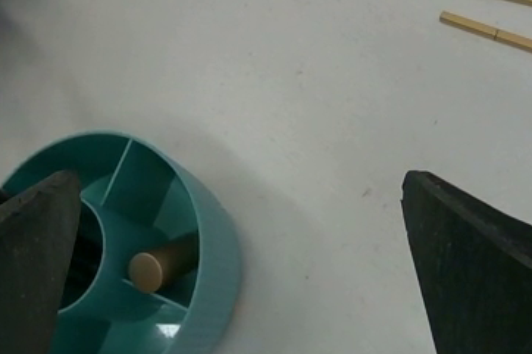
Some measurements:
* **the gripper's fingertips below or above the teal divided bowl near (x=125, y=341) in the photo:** above
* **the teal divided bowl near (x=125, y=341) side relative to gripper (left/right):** left
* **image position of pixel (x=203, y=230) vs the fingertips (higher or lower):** lower
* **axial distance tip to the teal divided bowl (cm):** 4.6
